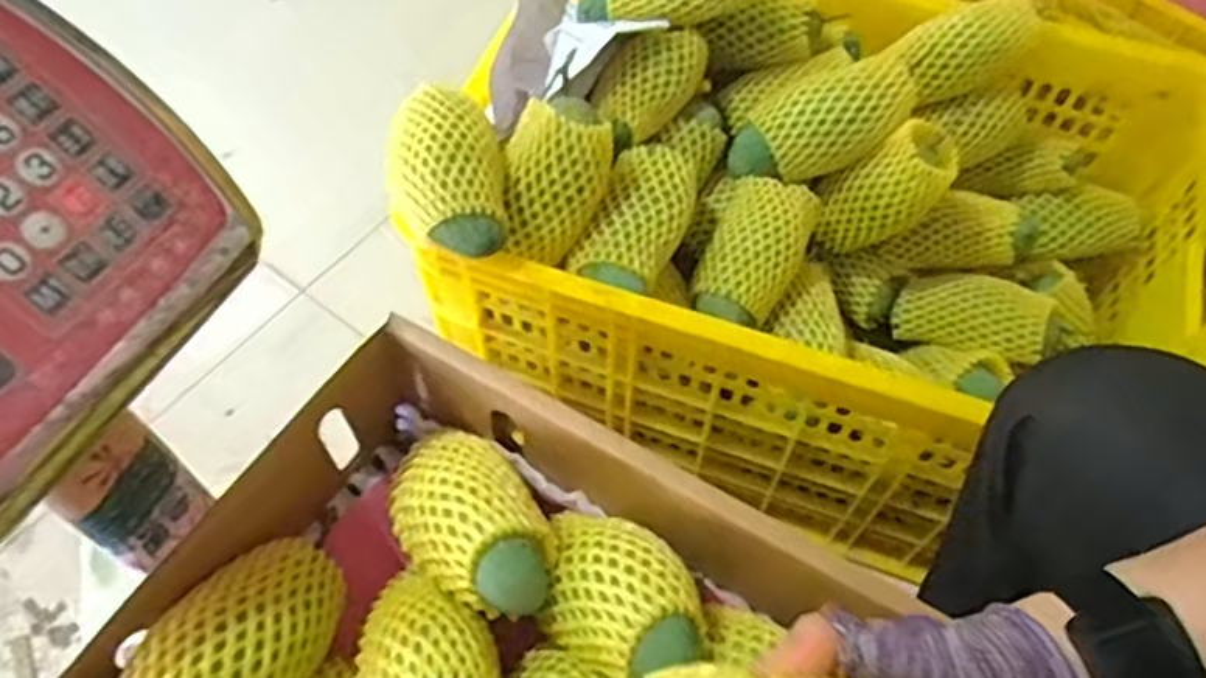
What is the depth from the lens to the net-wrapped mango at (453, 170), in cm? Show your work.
Edge pixels: (446, 87), (446, 248)
True span parallel to the image plane ~ 11.2 cm
Span in the image = 248 - 87 = 161 px
Focal length ~ 880 px
Depth = focal length * true span / span in the image = 880 * 11.2 / 161 = 61.2 cm
